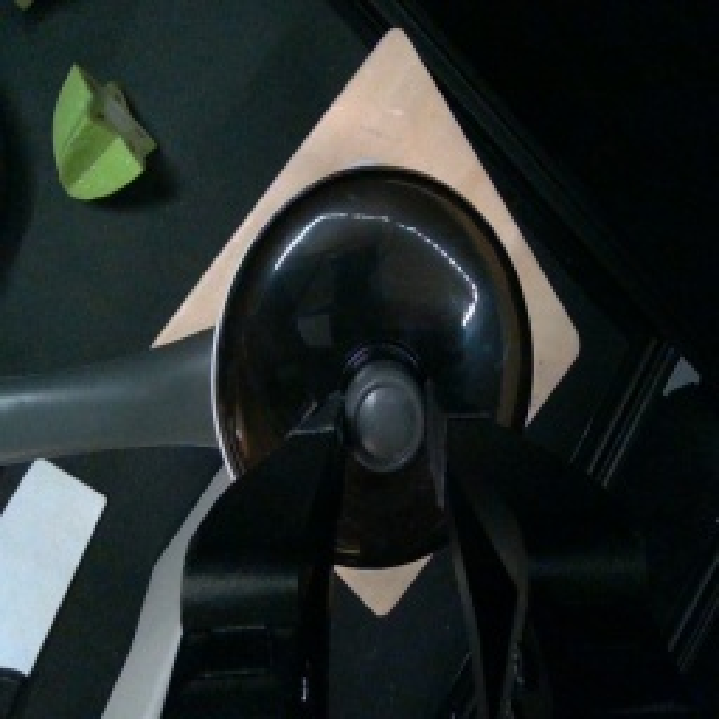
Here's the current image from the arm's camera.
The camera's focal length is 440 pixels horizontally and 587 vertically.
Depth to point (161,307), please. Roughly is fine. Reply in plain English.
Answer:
The distance from the camera to point (161,307) is 32 centimetres.
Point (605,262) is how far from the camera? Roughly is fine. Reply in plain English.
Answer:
The camera is separated from point (605,262) by 38 centimetres.
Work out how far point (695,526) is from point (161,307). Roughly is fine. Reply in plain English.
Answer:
As the crow flies, point (695,526) to point (161,307) is 57 centimetres.
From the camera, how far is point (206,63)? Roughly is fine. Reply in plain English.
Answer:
The camera sees point (206,63) at a depth of 31 centimetres.
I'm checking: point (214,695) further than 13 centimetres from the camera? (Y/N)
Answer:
N.
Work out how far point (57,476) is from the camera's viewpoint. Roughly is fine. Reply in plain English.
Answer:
The camera sees point (57,476) at a depth of 32 centimetres.
